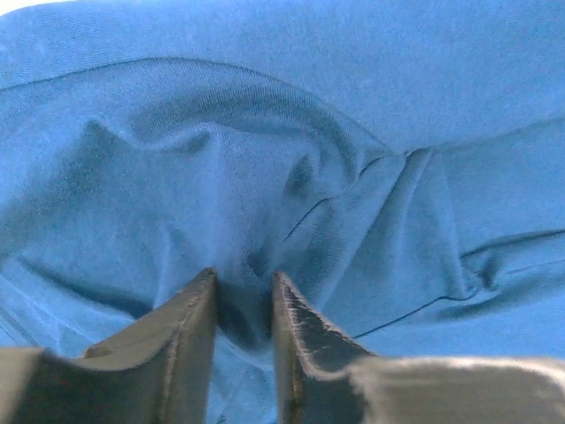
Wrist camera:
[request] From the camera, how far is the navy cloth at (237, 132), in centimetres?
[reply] about 13.2 centimetres
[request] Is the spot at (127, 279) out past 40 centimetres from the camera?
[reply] nope
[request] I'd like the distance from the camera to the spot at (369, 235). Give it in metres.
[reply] about 0.161 metres
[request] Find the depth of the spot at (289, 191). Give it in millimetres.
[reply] about 143 millimetres
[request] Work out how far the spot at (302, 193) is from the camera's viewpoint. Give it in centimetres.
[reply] about 14.6 centimetres
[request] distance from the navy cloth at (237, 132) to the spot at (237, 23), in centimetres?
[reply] about 3.5 centimetres
